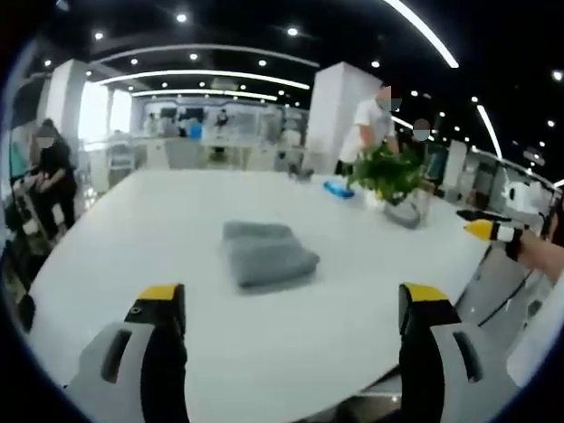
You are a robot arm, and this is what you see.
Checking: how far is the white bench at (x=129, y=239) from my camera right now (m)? 0.397m
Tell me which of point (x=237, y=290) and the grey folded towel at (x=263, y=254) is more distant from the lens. The grey folded towel at (x=263, y=254)
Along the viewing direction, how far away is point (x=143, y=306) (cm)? 6.9cm
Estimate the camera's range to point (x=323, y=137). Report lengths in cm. 307.4cm
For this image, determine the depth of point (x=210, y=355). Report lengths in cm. 20.2cm
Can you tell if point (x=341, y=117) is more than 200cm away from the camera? Yes
